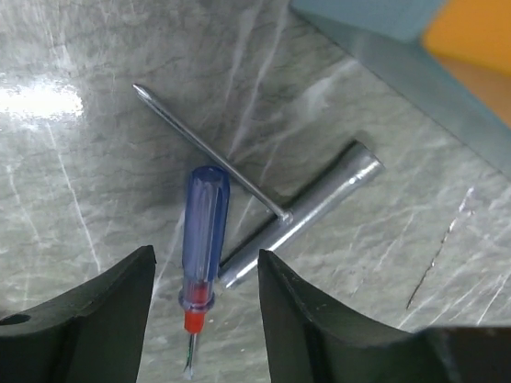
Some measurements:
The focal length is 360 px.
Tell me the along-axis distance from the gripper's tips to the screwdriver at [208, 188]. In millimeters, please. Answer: 29
